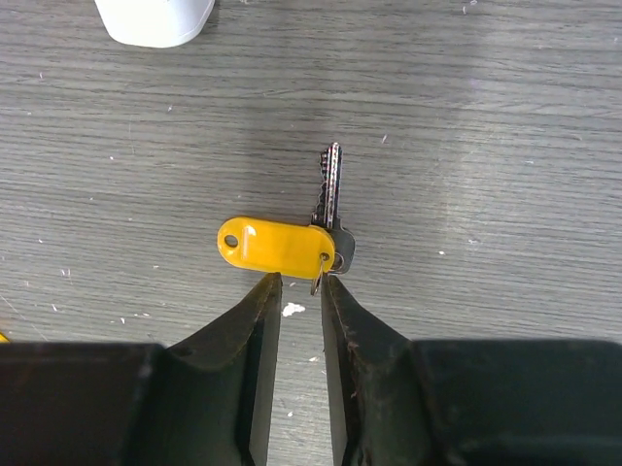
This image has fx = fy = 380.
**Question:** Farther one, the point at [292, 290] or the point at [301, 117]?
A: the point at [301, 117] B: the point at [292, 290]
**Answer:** B

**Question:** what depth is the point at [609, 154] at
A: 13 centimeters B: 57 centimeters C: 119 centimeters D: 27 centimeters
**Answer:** A

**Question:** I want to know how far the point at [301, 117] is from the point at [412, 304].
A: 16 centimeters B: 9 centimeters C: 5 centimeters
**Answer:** B

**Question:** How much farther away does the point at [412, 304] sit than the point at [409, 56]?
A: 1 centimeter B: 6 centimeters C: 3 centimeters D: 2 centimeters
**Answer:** C

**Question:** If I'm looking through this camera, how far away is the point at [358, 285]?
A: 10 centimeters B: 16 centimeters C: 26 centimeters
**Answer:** B

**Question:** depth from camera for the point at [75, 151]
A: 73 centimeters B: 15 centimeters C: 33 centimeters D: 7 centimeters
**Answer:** B

